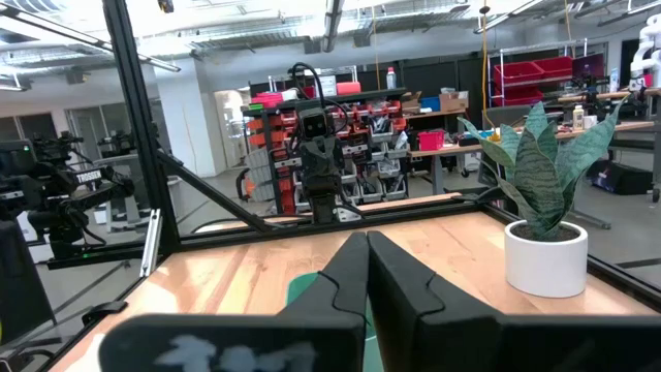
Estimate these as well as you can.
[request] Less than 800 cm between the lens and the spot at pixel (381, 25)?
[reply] Yes
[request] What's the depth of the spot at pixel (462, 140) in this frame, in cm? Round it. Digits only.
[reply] 238
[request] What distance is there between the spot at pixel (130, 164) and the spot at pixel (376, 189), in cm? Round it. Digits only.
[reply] 226
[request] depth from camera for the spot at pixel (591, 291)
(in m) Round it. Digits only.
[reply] 0.42
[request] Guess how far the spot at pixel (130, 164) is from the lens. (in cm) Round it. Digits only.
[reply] 303
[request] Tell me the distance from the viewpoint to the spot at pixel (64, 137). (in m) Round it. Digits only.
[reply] 3.24
